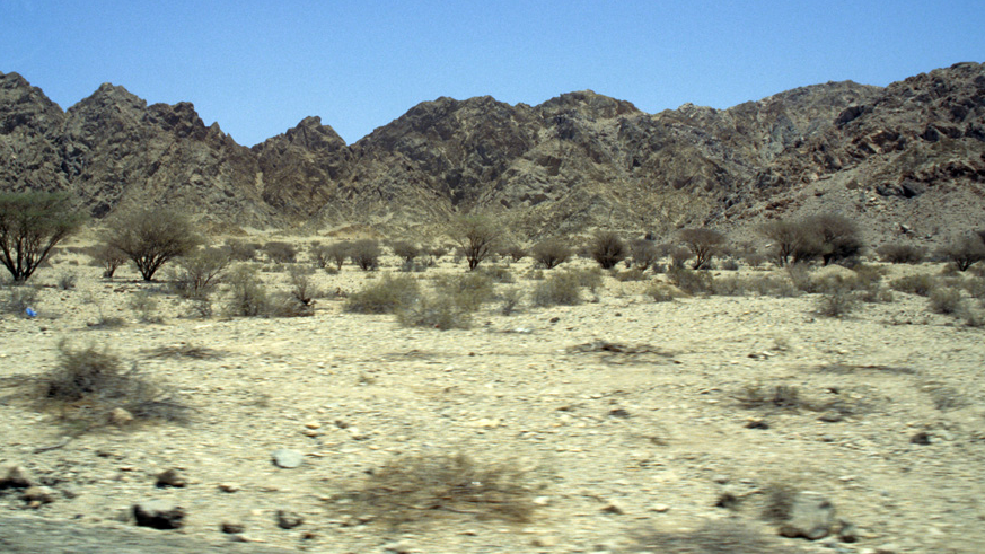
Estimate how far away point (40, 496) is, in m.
5.020
